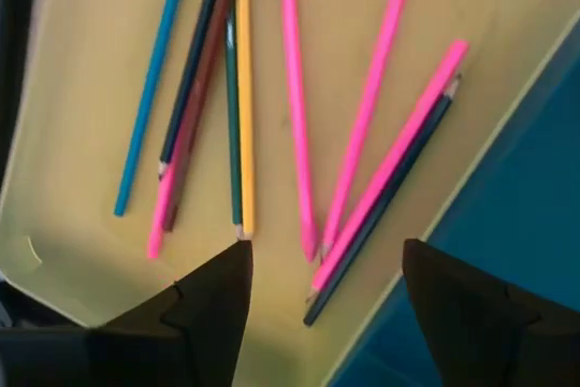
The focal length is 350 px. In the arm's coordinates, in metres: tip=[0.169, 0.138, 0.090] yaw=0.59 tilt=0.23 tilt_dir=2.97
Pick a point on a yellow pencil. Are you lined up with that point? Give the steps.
Yellow pencil: at (244, 70)
Where the gripper would land: (343, 197)
Error right in the image ~ -0.058 m
Error up in the image ~ 0.074 m
Image right, in the arm's axes = (cos(yaw), sin(yaw)) = (cos(0.59), sin(0.59)) = (0.831, 0.556)
Image up, in the arm's axes = (-sin(yaw), cos(yaw)) = (-0.556, 0.831)
Move = error right * image right + error up * image up = -0.058 * (0.831, 0.556) + 0.074 * (-0.556, 0.831) = (-0.089, 0.029) m
New position = tip + move = (0.169, 0.138) + (-0.089, 0.029) = (0.080, 0.167) m
Length of the move = sqrt((-0.089)**2 + 0.029**2) = 0.094 m
Lined up (within 0.02 m)? 0.094 >= 0.02, so no
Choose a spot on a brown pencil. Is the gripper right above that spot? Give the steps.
Brown pencil: at (193, 103)
Where the gripper would land: (343, 197)
Error right in the image ~ -0.090 m
Error up in the image ~ 0.056 m
Image right, in the arm's axes = (cos(yaw), sin(yaw)) = (cos(0.59), sin(0.59)) = (0.831, 0.556)
Image up, in the arm's axes = (-sin(yaw), cos(yaw)) = (-0.556, 0.831)
Move = error right * image right + error up * image up = -0.090 * (0.831, 0.556) + 0.056 * (-0.556, 0.831) = (-0.106, -0.004) m
New position = tip + move = (0.169, 0.138) + (-0.106, -0.004) = (0.063, 0.134) m
Length of the move = sqrt((-0.106)**2 + (-0.004)**2) = 0.106 m
Lined up (within 0.02 m)? 0.106 >= 0.02, so no
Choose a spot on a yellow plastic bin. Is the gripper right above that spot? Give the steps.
Yellow plastic bin: at (67, 248)
Where the gripper would land: (343, 197)
Error right in the image ~ -0.191 m
Error up in the image ~ -0.041 m
Image right, in the arm's axes = (cos(yaw), sin(yaw)) = (cos(0.59), sin(0.59)) = (0.831, 0.556)
Image up, in the arm's axes = (-sin(yaw), cos(yaw)) = (-0.556, 0.831)
Move = error right * image right + error up * image up = -0.191 * (0.831, 0.556) + (-0.041) * (-0.556, 0.831) = (-0.136, -0.140) m
New position = tip + move = (0.169, 0.138) + (-0.136, -0.140) = (0.033, -0.002) m
Length of the move = sqrt((-0.136)**2 + (-0.140)**2) = 0.195 m
Lined up (within 0.02 m)? 0.195 >= 0.02, so no
